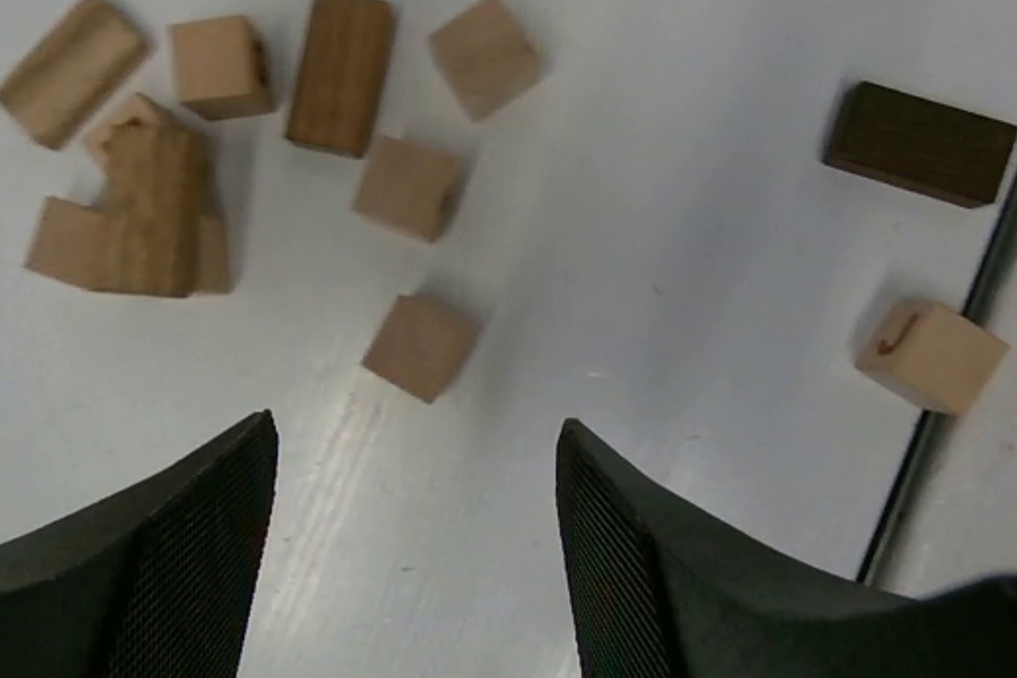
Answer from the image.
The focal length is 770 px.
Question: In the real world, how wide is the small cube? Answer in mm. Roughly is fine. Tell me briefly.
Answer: About 33 mm, judging by the image.

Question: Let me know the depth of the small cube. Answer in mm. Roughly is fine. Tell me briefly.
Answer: It's 282 mm away.

